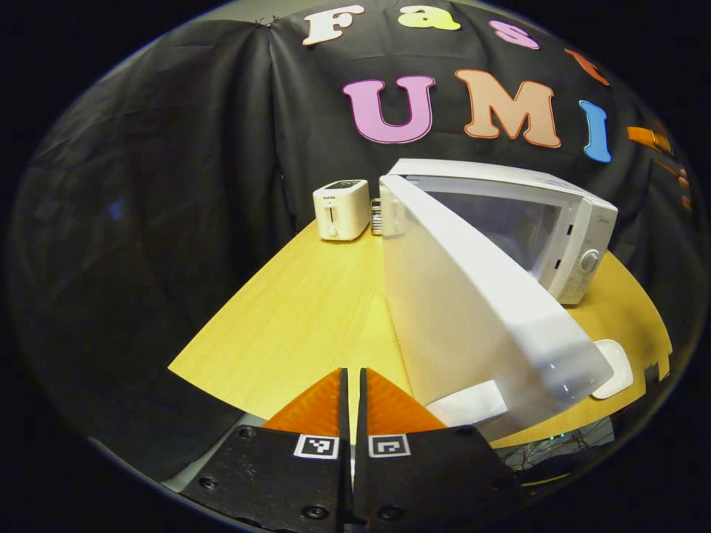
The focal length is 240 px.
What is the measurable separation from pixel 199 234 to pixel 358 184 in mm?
494

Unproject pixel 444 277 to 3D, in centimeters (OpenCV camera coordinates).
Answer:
(5.3, 0.7, 13.6)

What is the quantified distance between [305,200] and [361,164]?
0.267m

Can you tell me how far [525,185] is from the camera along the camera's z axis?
0.886 feet

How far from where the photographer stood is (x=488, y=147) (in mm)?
569

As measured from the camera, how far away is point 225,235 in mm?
669

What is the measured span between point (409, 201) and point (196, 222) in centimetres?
62.9

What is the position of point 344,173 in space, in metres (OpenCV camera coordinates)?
(-0.041, -0.380, 0.793)

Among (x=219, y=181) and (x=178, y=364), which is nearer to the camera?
(x=178, y=364)

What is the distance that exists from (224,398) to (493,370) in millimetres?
344

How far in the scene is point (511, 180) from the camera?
277 millimetres

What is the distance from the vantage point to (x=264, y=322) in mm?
398

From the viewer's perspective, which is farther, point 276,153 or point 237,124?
point 276,153

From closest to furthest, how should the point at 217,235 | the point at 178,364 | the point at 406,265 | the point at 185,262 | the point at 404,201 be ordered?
the point at 404,201 < the point at 406,265 < the point at 178,364 < the point at 185,262 < the point at 217,235

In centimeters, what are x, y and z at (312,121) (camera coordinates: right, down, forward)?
(-15.4, -59.6, 69.2)

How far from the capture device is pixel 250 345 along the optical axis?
1.144 ft

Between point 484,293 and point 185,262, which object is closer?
point 484,293

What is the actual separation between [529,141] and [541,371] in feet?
2.693

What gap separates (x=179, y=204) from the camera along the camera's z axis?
49.8 centimetres

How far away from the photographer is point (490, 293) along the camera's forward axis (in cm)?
8.9

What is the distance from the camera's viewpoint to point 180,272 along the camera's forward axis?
0.537 m

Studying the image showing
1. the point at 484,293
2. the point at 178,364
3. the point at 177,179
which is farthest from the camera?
the point at 177,179

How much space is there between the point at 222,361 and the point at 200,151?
0.639 metres
